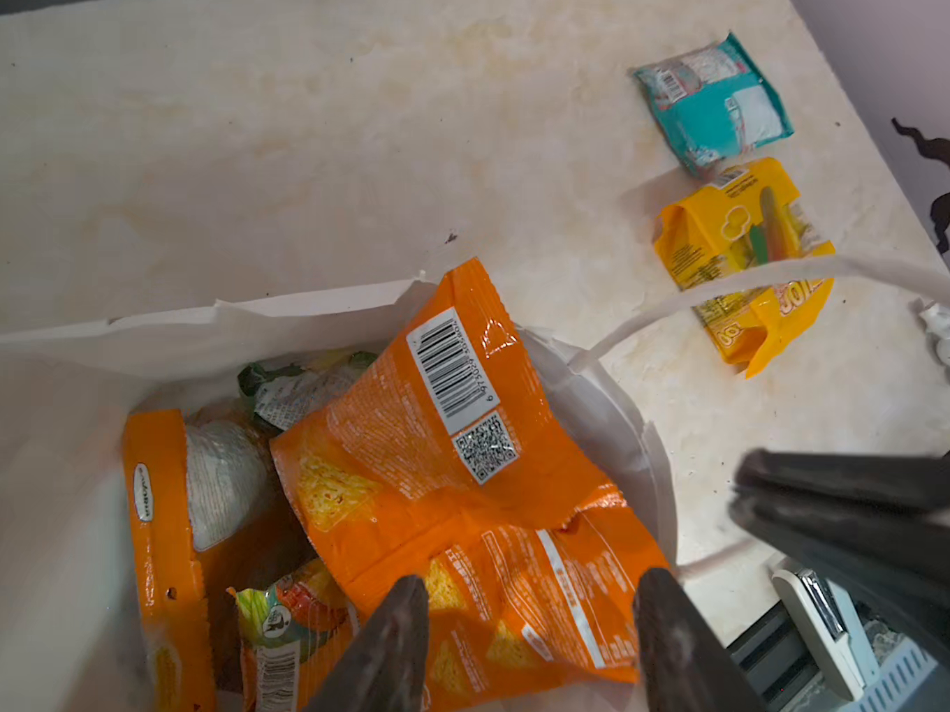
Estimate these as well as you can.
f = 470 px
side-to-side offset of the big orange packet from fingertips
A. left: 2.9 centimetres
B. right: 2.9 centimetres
A
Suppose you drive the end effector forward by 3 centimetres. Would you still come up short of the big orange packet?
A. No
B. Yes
B
